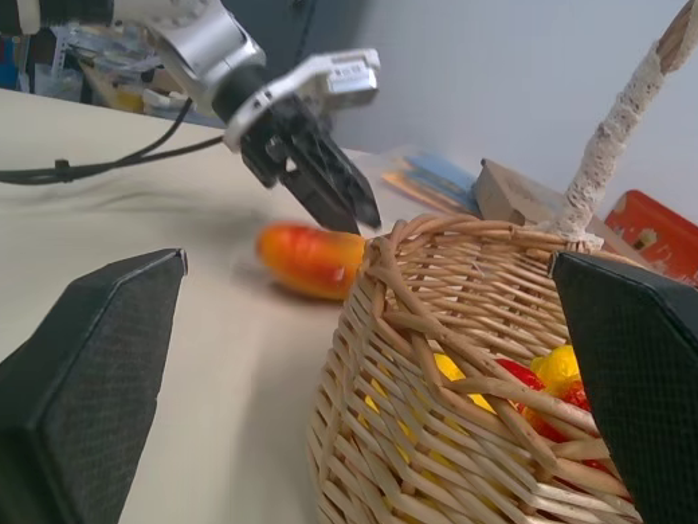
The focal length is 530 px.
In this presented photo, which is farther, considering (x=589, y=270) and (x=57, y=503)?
(x=589, y=270)

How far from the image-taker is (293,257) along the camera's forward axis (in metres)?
0.347

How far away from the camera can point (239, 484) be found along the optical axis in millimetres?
227

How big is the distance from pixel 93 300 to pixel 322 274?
0.941ft

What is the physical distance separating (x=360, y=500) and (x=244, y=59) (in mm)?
289

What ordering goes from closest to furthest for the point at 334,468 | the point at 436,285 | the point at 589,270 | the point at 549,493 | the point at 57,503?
1. the point at 57,503
2. the point at 589,270
3. the point at 549,493
4. the point at 334,468
5. the point at 436,285

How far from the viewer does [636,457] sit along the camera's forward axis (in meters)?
0.076

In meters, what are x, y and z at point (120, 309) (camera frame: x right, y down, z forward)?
(-0.031, 0.006, 0.071)

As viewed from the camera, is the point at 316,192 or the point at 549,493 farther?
the point at 316,192

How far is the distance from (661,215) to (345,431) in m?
0.782

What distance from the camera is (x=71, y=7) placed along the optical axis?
29.1 centimetres

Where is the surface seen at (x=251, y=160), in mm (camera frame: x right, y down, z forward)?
(-70, -73, 377)

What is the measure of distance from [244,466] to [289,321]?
0.425ft

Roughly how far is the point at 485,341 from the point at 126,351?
0.278 m

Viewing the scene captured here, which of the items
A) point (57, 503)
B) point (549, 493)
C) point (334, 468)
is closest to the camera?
point (57, 503)

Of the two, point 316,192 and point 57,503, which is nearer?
point 57,503

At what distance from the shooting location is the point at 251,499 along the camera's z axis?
222mm

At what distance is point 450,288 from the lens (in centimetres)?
30.9

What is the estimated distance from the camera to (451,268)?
305 millimetres

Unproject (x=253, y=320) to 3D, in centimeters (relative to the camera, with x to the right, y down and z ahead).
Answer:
(-6.3, 3.7, 34.6)

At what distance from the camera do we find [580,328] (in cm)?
9.3

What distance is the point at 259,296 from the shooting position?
370 millimetres

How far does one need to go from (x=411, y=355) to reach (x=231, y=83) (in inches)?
10.40
